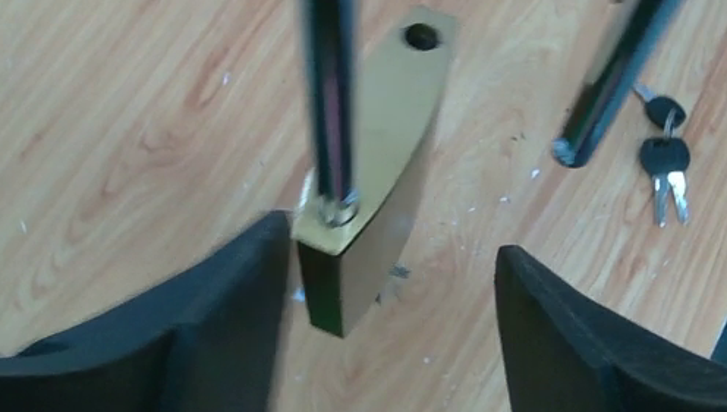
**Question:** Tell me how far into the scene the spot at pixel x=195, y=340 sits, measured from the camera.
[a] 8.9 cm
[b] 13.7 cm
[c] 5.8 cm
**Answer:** [a] 8.9 cm

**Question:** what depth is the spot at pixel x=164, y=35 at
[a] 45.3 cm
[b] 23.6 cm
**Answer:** [a] 45.3 cm

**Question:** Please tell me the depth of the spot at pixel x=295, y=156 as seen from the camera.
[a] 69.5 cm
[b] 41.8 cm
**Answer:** [b] 41.8 cm

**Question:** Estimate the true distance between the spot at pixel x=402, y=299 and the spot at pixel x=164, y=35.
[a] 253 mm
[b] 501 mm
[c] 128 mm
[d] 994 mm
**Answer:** [a] 253 mm

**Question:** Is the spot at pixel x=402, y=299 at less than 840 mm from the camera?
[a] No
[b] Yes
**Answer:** [b] Yes

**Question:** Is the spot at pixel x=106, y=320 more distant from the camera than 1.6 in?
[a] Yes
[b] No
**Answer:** [a] Yes

